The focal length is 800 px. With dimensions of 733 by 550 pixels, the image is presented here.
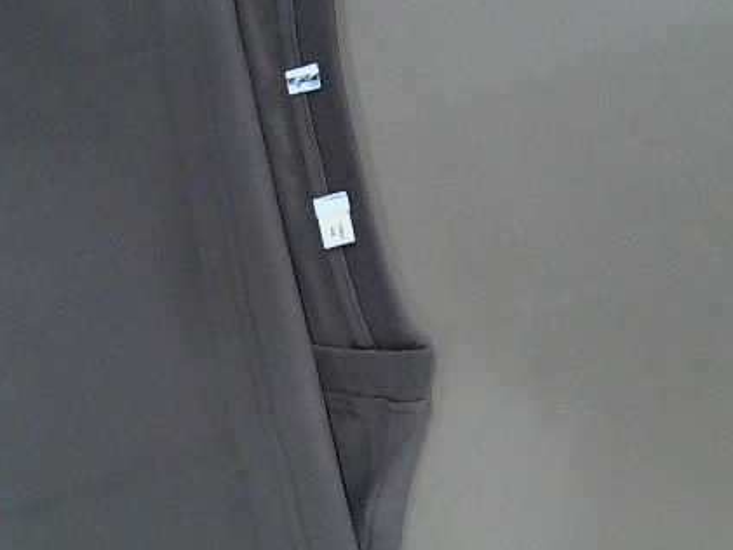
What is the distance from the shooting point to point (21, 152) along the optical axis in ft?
1.12

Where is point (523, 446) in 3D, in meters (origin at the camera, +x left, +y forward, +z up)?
(-0.054, 0.276, -0.059)

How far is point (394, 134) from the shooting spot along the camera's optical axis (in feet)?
0.95

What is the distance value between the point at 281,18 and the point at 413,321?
122 millimetres

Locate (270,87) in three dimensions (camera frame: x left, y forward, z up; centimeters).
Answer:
(3.6, 30.2, 7.0)

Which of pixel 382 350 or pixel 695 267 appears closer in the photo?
pixel 695 267

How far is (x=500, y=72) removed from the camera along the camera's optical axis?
0.906ft

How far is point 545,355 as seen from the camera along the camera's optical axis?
273mm

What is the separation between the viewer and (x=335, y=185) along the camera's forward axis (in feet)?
0.97

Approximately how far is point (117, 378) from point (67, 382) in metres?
0.03

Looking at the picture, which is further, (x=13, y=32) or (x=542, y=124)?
(x=13, y=32)

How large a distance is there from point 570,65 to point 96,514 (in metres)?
0.25

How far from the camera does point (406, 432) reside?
0.29 meters

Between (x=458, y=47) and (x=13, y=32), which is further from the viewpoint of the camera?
(x=13, y=32)

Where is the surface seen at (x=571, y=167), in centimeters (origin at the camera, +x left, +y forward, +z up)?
(-6.9, 26.9, 3.6)

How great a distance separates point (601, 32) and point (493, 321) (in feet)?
0.34

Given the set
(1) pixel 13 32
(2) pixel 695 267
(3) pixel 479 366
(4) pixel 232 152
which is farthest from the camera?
(1) pixel 13 32

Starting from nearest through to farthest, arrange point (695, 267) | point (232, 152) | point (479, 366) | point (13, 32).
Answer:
point (695, 267) < point (479, 366) < point (232, 152) < point (13, 32)

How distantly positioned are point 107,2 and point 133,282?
0.11 meters

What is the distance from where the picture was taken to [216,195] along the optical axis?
0.31 m

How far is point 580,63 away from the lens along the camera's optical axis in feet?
0.88

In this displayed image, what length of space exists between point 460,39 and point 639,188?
0.08 meters

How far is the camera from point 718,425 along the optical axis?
256mm
